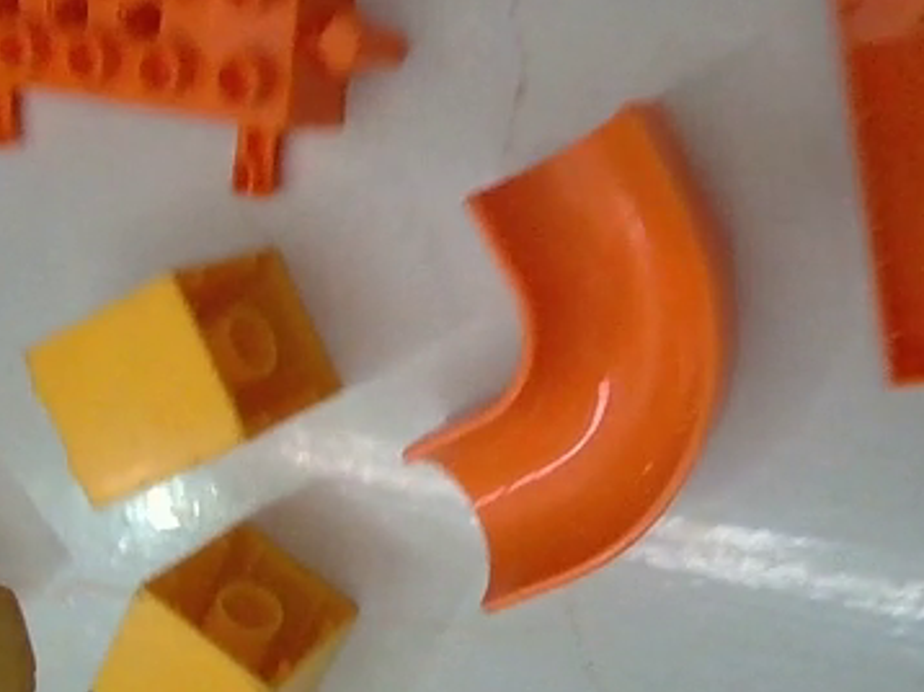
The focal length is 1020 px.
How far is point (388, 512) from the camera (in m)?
0.197
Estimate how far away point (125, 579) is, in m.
0.223
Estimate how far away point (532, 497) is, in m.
0.173
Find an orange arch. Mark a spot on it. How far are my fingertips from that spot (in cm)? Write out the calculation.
Where the fingertips would meet: at (531, 641), depth ≈ 9.4 cm
Orange arch: at (600, 360), depth ≈ 16.0 cm
Ahead = object depth - fingertip depth = 16.0 - 9.4 = 6.6 cm
Right of the fingertips ≈ 1.2 cm
Down from the fingertips ≈ -2.1 cm
Straight-line distance = √(ahead² + right² + down²) = √(6.6² + 1.2² + (-2.1)²) = 7.0 cm
